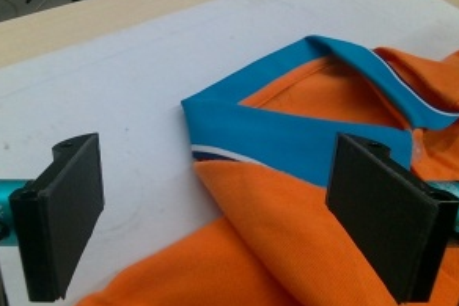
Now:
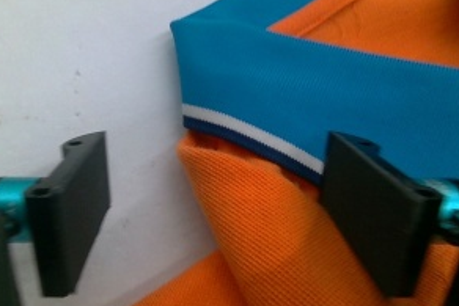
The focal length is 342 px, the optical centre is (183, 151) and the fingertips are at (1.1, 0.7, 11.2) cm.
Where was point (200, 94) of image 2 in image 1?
[202, 138]
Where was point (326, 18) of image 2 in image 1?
[272, 97]
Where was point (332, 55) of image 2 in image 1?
[275, 119]
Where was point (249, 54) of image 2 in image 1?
[228, 118]
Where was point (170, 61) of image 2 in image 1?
[182, 122]
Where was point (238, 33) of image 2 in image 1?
[221, 106]
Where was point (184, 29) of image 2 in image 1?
[189, 104]
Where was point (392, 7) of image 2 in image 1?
[311, 90]
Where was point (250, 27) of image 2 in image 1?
[228, 102]
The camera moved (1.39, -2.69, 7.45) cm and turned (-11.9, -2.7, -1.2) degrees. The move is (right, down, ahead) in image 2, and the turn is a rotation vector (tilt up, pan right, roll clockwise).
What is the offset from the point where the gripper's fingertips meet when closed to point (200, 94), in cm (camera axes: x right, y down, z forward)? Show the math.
Match in image 1: (202, 138)
Lens distortion: small
With the camera's turn undone = (202, 138) rotated by (11.9, 2.7, 1.2) degrees = (220, 66)
Disparity in y = 66 - 94 = -28 px
Pixels from centre = 66 - 151 = -85 px
Depth = (focal length · move down - pixels from centre · move ahead) / disparity = (342 · (-2.69) - (-85) · 7.45) / (-28) = (-919.98 - (-633.25)) / (-28) = -286.73 / (-28) = 10.2 cm
Right of the camera = (x - centre x) · depth / focal length = (200 - 183) · 10.2 / 342 = 0.5 cm
Down from the camera = (y - centre y) · depth / focal length = (94 - 151) · 10.2 / 342 = -1.7 cm
Offset = (right, down, depth) - fingertips = (0.5, -1.7, 10.2) - (1.1, 0.7, 11.2) = (-0.6, -2.4, -1.0) cm
Would the fingertips close on that exact spot? no
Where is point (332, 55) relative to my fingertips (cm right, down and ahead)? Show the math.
Match in image 1: (275, 119)
Lens distortion: small
With the camera's turn undone = (275, 119) rotated by (11.9, 2.7, 1.2) degrees = (298, 46)
Disparity in x = 298 - 332 = -34 px
Pixels from centre = 298 - 183 = 115 px
Depth = (focal length · move right - pixels from centre · move ahead) / disparity = (342 · 1.39 - 115 · 7.45) / (-34) = (475.38 - 856.75) / (-34) = -381.37 / (-34) = 11.2 cm
Right of the camera = (x - centre x) · depth / focal length = (332 - 183) · 11.2 / 342 = 4.9 cm
Down from the camera = (y - centre y) · depth / focal length = (55 - 151) · 11.2 / 342 = -3.1 cm
Offset = (right, down, depth) - fingertips = (4.9, -3.1, 11.2) - (1.1, 0.7, 11.2) = (3.8, -3.8, 0.0) cm
Would the fingertips close on that exact spot? no
